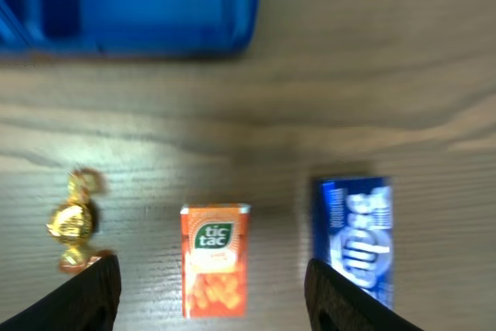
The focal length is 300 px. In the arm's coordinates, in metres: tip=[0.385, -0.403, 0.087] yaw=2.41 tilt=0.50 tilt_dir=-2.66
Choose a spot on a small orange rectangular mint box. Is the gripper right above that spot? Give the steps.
Small orange rectangular mint box: at (213, 259)
Going straight down, the gripper lands at: (191, 229)
Offset right in the picture ≈ 0.013 m
Offset up in the picture ≈ -0.017 m
Picture right, in the arm's axes = (cos(yaw), sin(yaw)) = (cos(2.41), sin(2.41)) = (-0.744, 0.668)
Picture up, in the arm's axes = (-sin(yaw), cos(yaw)) = (-0.668, -0.744)
Move = offset right · picture right + offset up · picture up = 0.013 · (-0.744, 0.668) + (-0.017) · (-0.668, -0.744) = (0.002, 0.021) m
New position = tip + move = (0.385, -0.403) + (0.002, 0.021) = (0.387, -0.382) m
Distance to move = √(0.002² + 0.021²) = 0.021 m
Lined up (within 0.02 m)? 0.021 ≥ 0.02, so no
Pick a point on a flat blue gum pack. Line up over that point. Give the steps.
Flat blue gum pack: at (355, 236)
Going straight down, the gripper lands at: (191, 229)
Offset right in the picture ≈ 0.093 m
Offset up in the picture ≈ -0.003 m
Picture right, in the arm's axes = (cos(yaw), sin(yaw)) = (cos(2.41), sin(2.41)) = (-0.744, 0.668)
Picture up, in the arm's axes = (-sin(yaw), cos(yaw)) = (-0.668, -0.744)
Move = offset right · picture right + offset up · picture up = 0.093 · (-0.744, 0.668) + (-0.003) · (-0.668, -0.744) = (-0.067, 0.064) m
New position = tip + move = (0.385, -0.403) + (-0.067, 0.064) = (0.318, -0.339) m
Distance to move = √((-0.067)² + 0.064²) = 0.093 m
Lined up to begin with (within 0.02 m)? 0.093 ≥ 0.02, so no
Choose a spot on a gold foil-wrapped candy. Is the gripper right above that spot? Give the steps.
Gold foil-wrapped candy: at (72, 221)
Going straight down, the gripper lands at: (191, 229)
Offset right in the picture ≈ -0.068 m
Offset up in the picture ≈ 0.004 m
Picture right, in the arm's axes = (cos(yaw), sin(yaw)) = (cos(2.41), sin(2.41)) = (-0.744, 0.668)
Picture up, in the arm's axes = (-sin(yaw), cos(yaw)) = (-0.668, -0.744)
Move = offset right · picture right + offset up · picture up = -0.068 · (-0.744, 0.668) + 0.004 · (-0.668, -0.744) = (0.048, -0.048) m
New position = tip + move = (0.385, -0.403) + (0.048, -0.048) = (0.433, -0.451) m
Distance to move = √(0.048² + (-0.048)²) = 0.068 m
Lined up (within 0.02 m)? 0.068 ≥ 0.02, so no
